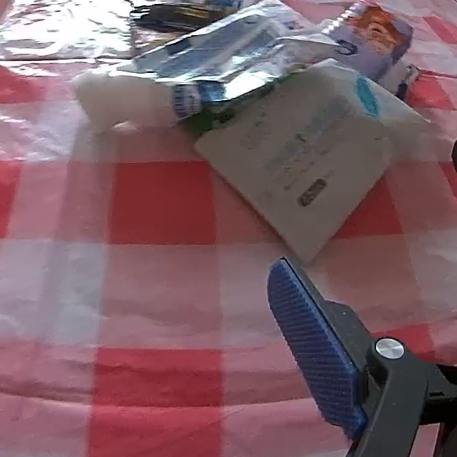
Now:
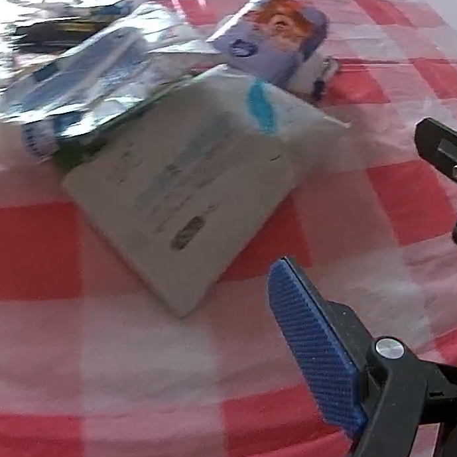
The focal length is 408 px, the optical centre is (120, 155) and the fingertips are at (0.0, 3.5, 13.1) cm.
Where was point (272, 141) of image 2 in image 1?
[376, 125]
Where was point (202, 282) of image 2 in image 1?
[321, 236]
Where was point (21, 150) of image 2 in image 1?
[167, 109]
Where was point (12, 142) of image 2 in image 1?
[158, 101]
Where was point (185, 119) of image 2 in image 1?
[306, 99]
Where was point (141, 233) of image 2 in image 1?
[271, 191]
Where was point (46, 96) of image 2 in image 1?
[180, 67]
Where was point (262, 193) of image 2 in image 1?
[369, 166]
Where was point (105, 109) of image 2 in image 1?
[241, 82]
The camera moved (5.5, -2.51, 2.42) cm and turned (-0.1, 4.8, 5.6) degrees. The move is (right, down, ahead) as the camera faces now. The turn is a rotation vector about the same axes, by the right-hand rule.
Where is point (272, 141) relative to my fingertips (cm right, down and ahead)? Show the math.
Same point in image 1: (376, 125)
Lens distortion: too large to triangulate
Depth ≈ 19.3 cm
Right of the camera ≈ 7.5 cm
Down from the camera ≈ -0.7 cm
Offset = (right, down, depth) - fingertips = (7.5, -0.7, 19.3) - (0.0, 3.5, 13.1) = (7.5, -4.2, 6.2) cm
Between the fingers? no
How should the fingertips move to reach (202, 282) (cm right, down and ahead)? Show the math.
Same point in image 1: (321, 236)
Lens distortion: too large to triangulate
Depth ≈ 17.4 cm
Right of the camera ≈ 3.7 cm
Down from the camera ≈ 5.7 cm
Offset = (right, down, depth) - fingertips = (3.7, 5.7, 17.4) - (0.0, 3.5, 13.1) = (3.7, 2.2, 4.3) cm
Between the fingers? no
